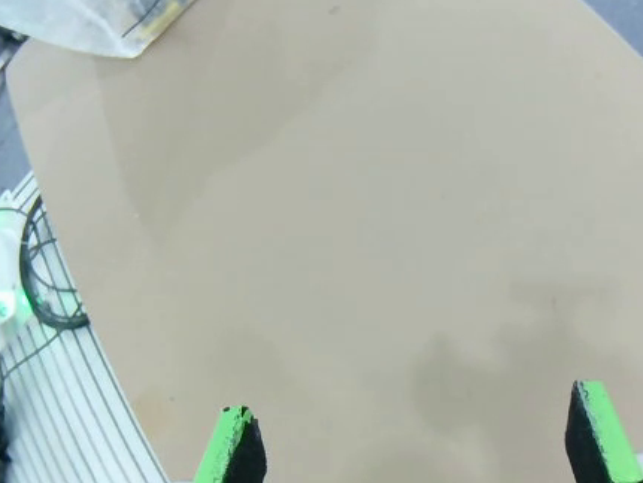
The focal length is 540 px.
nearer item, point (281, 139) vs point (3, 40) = point (281, 139)
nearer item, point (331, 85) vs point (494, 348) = point (494, 348)
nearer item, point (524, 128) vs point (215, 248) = point (524, 128)
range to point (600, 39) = 44.2 cm
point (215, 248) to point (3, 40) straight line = 194.8 cm
